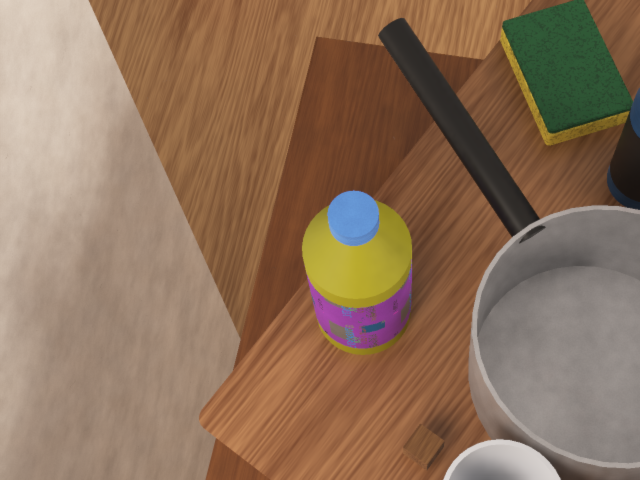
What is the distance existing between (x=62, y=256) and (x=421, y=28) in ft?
3.903

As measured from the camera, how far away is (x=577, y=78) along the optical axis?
0.820 m

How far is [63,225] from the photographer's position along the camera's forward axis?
37.56 inches

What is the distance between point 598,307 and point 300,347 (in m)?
0.214

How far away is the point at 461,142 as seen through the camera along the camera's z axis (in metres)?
0.715

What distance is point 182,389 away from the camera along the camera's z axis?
1457 millimetres

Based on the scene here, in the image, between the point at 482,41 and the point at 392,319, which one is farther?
the point at 482,41

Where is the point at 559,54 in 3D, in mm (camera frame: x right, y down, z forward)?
(183, -142, 829)

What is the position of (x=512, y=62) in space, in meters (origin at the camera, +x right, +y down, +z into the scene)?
(0.151, -0.139, 0.849)

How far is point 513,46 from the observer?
83.6 centimetres

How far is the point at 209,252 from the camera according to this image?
6.083 ft

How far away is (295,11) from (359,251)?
4.782 ft

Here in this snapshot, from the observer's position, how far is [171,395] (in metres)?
1.406

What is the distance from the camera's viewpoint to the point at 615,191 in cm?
79.9

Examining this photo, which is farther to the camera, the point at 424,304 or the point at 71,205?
the point at 71,205

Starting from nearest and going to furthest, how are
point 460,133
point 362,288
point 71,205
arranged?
point 362,288 → point 460,133 → point 71,205

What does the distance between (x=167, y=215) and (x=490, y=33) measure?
37.19 inches
